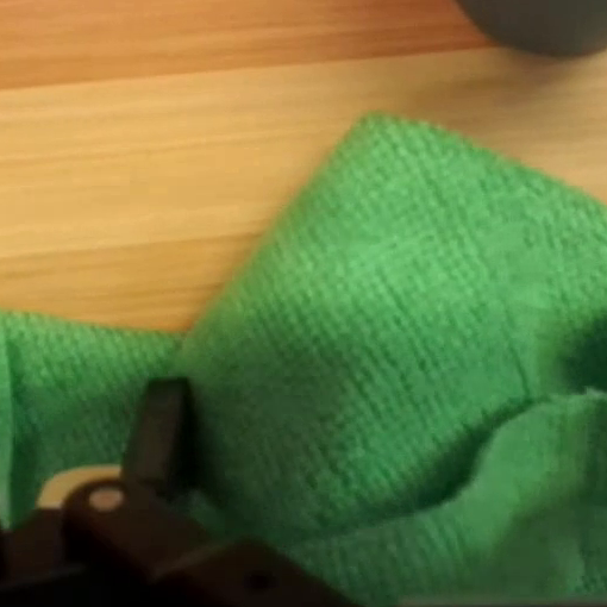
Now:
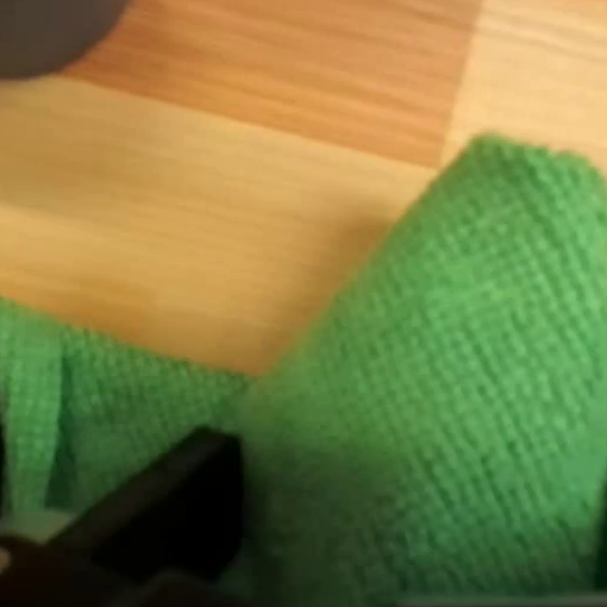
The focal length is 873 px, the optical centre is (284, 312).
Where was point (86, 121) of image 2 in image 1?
[601, 94]
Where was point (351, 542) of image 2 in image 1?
moved
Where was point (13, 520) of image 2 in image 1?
on the gripper
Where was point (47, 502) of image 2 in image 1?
on the gripper
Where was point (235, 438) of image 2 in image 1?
on the gripper
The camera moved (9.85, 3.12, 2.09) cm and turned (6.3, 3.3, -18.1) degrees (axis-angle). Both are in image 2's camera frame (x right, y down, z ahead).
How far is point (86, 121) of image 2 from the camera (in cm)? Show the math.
Match in image 1: (601, 94)
Lens distortion: small
Without the rotation = (601, 94) rotated by (-6.3, -3.3, 18.1) degrees = (577, 292)
Shift in x = 577 - 86 = 491 px
Pixels from centre = 577 - 284 = 293 px
Depth = (focal length × move right - pixels from centre × move ahead) / shift = (873 × 9.85 - 293 × 2.09) / 491 = (8599.05 - 612.37) / 491 = 7986.68 / 491 = 16.3 cm
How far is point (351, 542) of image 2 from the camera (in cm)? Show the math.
Match in image 1: it moved, so can't triangulate
Depth by eye ≈ 12.1 cm
